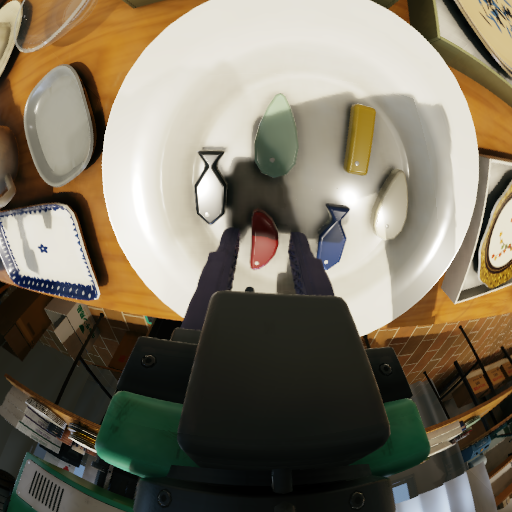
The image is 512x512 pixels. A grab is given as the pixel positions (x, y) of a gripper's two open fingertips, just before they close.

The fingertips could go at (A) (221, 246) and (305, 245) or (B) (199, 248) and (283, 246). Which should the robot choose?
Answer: A

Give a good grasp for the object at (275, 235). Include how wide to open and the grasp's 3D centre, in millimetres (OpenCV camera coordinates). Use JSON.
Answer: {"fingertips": [[236, 236], [293, 240]], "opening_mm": 42, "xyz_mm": [7, -13, 170]}

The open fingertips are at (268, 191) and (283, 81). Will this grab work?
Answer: Yes

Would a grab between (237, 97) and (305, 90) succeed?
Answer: No

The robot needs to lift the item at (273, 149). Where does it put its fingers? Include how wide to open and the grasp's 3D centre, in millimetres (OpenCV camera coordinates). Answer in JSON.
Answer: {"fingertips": [[237, 136], [313, 137]], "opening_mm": 49, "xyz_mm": [13, -77, 136]}

